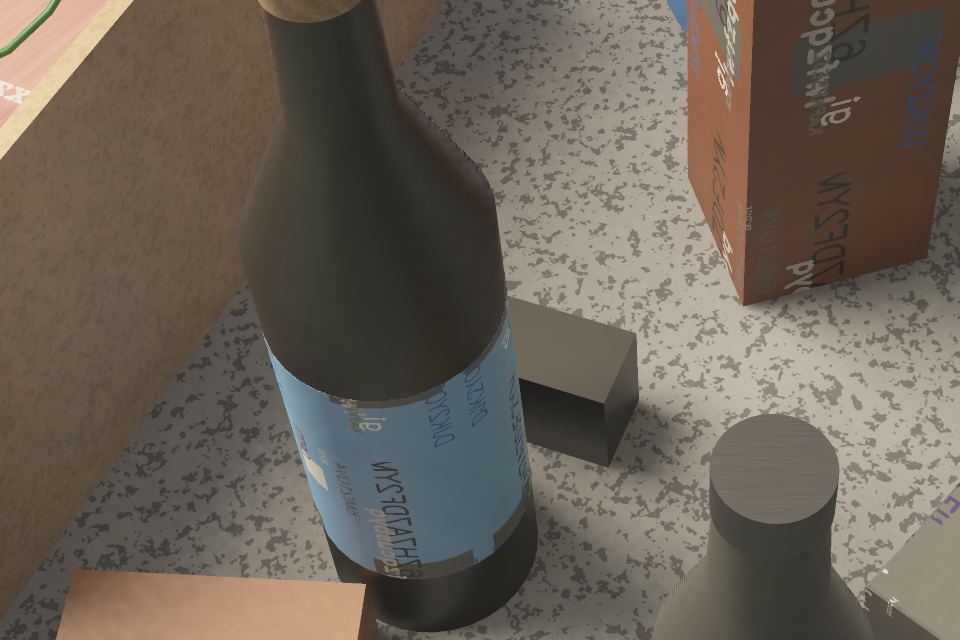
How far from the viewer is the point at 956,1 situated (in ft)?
2.14

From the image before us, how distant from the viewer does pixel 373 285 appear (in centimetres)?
53.6

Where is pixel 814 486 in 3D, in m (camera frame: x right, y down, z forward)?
(0.077, 0.038, 0.450)

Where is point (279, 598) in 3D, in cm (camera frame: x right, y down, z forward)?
(-6.9, 9.6, 67.1)

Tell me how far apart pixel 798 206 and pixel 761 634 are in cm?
26.7

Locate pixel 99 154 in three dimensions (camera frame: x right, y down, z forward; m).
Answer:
(-0.130, -0.057, 0.665)

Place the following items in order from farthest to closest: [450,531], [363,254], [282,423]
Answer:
1. [282,423]
2. [450,531]
3. [363,254]

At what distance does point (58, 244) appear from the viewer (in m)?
0.66

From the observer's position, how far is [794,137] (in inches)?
27.11

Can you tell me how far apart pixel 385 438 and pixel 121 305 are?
6.54 inches

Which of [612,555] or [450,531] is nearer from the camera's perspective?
[450,531]

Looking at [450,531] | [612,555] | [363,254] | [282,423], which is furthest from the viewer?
[282,423]

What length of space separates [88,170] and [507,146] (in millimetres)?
218

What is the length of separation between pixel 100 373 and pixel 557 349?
0.17m

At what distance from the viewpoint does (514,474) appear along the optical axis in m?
0.65

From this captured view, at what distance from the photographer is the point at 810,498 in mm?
448

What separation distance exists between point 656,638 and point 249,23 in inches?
12.19

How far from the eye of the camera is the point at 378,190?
1.714 feet

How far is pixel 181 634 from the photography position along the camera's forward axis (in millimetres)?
666

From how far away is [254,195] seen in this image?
0.55 m

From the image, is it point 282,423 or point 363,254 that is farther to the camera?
point 282,423

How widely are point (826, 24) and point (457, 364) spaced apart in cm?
18.1

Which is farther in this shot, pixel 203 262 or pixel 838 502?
pixel 203 262
